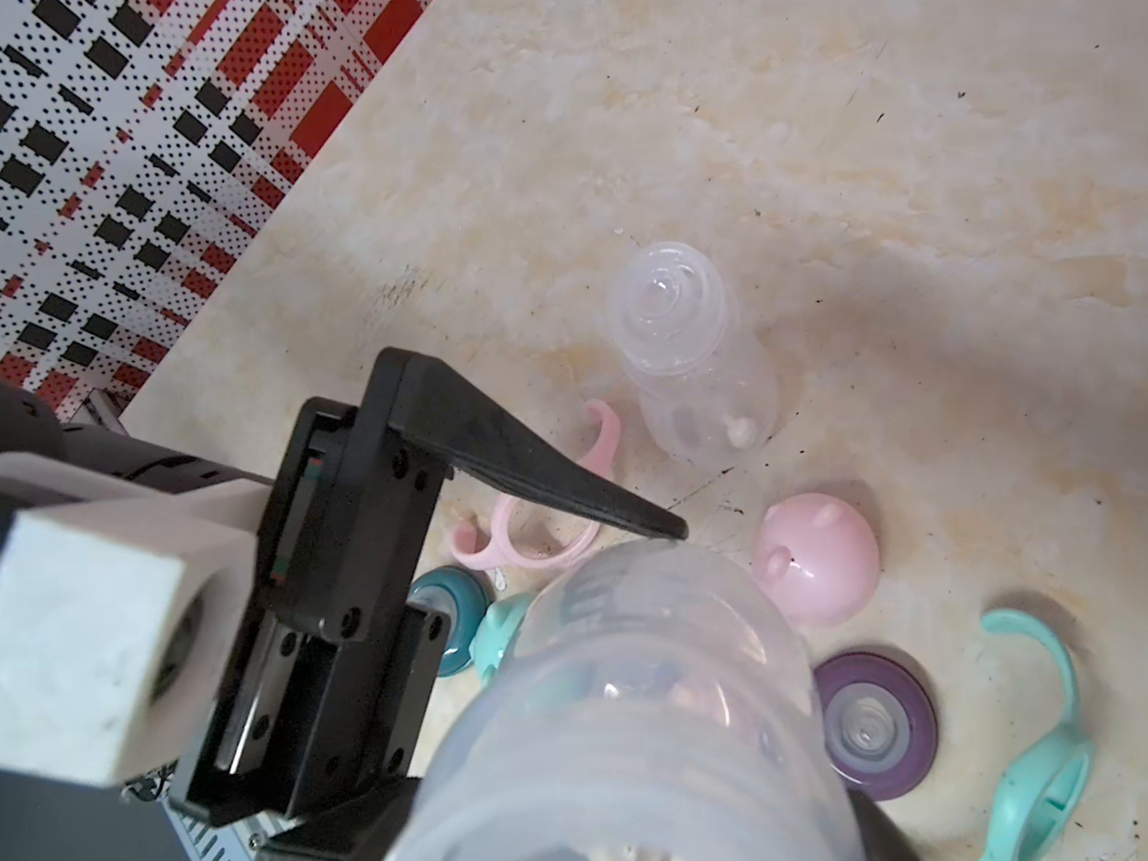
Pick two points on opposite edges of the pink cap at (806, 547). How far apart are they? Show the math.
Physical size ≈ 6.6 cm
Opposite edges: (772, 507), (860, 609)
Size in the image = √((860 − 772)² + (609 − 507)²) = 135 px
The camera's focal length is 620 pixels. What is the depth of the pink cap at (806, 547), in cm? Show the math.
Depth = focal length × physical size ÷ size in the image = 620 × 6.6 ÷ 135 = 30.3 cm
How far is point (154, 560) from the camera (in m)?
0.081
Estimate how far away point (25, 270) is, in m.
0.507
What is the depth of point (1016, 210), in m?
0.367
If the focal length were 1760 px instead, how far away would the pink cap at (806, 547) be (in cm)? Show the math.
Depth = focal length × physical size ÷ size in the image = 1760 × 6.6 ÷ 135 = 86.0 cm
